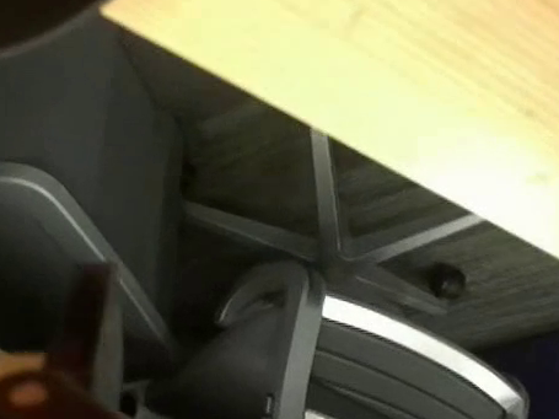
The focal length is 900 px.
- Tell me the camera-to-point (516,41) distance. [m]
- Approx. 0.26 metres.
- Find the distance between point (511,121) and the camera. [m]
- Approx. 0.28 metres.
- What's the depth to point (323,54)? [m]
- Approx. 0.27 metres.
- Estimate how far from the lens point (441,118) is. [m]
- Approx. 0.29 metres.
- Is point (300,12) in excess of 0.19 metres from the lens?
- Yes.
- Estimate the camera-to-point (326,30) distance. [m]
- Approx. 0.27 metres.
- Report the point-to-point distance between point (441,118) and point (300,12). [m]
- Approx. 0.06 metres.
